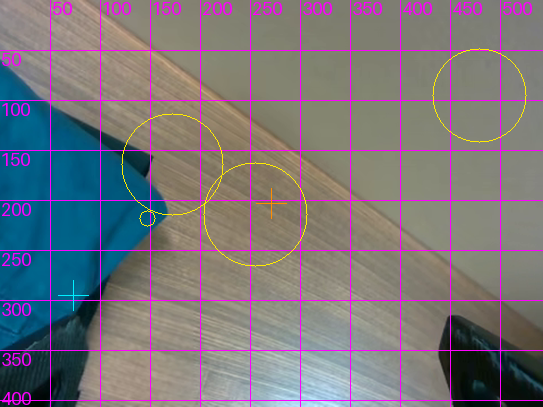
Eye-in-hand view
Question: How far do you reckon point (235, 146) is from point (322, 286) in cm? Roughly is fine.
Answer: 20cm

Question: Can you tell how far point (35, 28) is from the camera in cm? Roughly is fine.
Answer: 34cm

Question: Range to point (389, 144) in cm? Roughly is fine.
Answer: 43cm

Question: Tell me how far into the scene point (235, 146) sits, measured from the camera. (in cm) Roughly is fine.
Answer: 43cm

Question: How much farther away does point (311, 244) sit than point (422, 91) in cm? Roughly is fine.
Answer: 10cm

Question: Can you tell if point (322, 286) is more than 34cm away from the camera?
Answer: yes

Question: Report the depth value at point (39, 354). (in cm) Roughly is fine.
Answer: 8cm

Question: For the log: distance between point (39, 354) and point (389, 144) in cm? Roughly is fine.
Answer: 41cm

